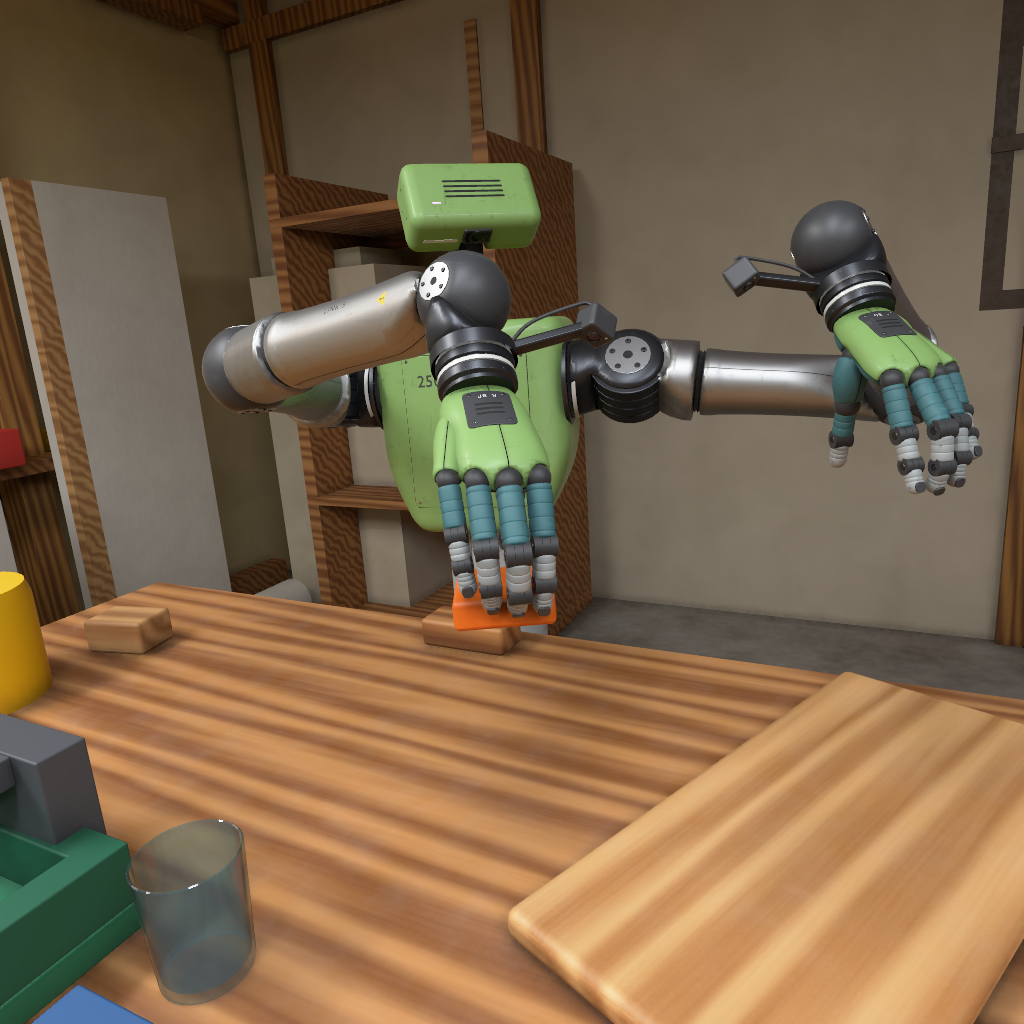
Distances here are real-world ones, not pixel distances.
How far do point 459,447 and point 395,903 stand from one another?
36.7 centimetres

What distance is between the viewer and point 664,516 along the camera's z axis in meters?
3.430

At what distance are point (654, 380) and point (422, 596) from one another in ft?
8.862

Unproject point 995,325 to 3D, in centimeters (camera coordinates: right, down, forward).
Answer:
(172.0, -66.4, 269.4)

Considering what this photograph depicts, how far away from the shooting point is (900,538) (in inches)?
118.41

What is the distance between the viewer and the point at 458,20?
129.67 inches

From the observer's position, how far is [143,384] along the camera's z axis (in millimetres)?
2970

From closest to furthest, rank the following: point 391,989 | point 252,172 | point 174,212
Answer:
point 391,989 → point 174,212 → point 252,172

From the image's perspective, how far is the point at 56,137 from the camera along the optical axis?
313.5 cm

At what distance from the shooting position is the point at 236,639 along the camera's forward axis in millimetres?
1145

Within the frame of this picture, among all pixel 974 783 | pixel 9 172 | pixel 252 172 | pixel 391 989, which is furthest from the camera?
pixel 252 172

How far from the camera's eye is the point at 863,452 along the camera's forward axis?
299.1cm

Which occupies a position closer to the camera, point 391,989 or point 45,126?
point 391,989

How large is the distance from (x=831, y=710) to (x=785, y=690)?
98mm

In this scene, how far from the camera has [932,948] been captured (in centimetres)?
49.0

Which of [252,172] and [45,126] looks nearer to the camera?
[45,126]

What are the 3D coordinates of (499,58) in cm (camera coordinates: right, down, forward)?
(-5.4, -194.9, 325.4)

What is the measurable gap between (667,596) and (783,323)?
1.301 metres

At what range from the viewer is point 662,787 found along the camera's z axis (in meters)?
0.717

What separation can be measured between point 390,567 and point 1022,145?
2.871 meters

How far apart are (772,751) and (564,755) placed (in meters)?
0.204

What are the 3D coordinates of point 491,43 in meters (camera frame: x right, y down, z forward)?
(-0.088, -2.013, 3.254)

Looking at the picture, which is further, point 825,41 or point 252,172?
point 252,172
